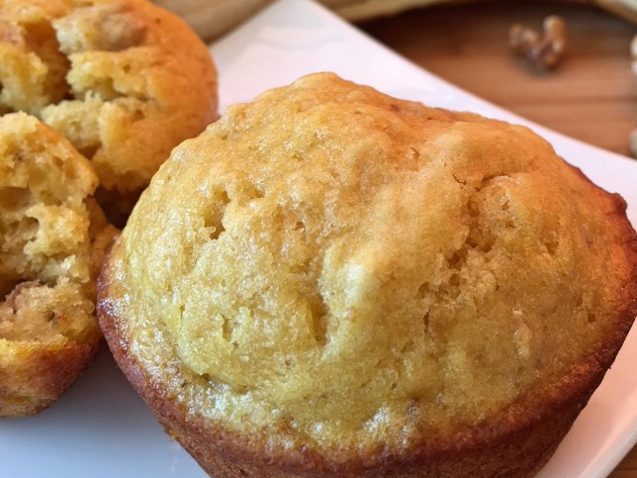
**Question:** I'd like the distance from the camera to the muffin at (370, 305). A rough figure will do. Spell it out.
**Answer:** One hundred ninety millimetres.

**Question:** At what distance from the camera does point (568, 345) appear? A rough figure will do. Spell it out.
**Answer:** One hundred ninety-nine millimetres.

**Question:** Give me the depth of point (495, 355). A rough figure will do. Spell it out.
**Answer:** One hundred ninety-four millimetres.

